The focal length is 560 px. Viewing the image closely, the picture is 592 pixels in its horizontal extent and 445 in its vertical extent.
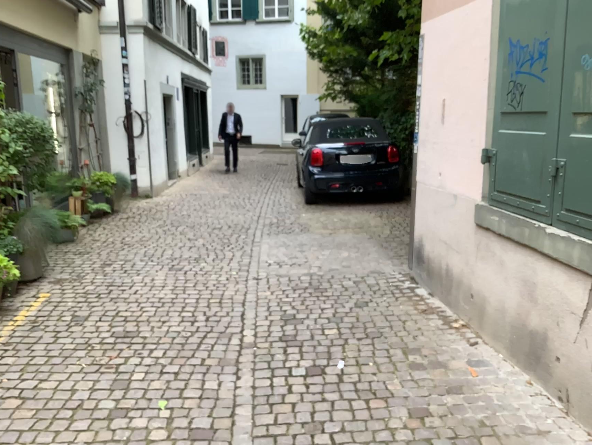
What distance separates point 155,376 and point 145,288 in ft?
5.46

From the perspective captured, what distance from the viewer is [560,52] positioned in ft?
8.89

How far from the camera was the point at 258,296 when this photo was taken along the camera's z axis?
4660 millimetres

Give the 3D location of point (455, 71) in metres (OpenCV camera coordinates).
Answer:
(1.13, -1.07, 3.96)

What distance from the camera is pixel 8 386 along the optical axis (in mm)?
3049

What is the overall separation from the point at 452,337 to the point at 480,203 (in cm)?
91

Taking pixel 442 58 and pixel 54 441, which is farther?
pixel 442 58

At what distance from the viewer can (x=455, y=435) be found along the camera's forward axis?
8.41 ft

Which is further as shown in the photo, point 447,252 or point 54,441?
point 447,252

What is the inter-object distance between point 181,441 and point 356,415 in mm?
865

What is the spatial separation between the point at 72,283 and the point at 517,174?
12.3 feet

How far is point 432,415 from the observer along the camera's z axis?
2750mm

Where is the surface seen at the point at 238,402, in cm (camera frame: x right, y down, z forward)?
(-31, 95, 292)

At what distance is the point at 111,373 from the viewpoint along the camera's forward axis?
3247 mm

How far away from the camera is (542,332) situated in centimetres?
292

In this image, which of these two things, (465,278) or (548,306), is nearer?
(548,306)

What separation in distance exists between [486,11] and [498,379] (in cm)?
221

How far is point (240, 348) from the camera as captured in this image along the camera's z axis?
363 centimetres

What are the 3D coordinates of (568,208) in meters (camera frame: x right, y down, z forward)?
(1.32, -0.07, 2.68)

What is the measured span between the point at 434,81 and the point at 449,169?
0.75 meters

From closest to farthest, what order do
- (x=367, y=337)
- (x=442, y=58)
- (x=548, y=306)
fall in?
(x=548, y=306), (x=367, y=337), (x=442, y=58)

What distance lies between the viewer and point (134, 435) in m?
2.61

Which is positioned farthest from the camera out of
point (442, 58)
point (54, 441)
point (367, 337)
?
point (442, 58)
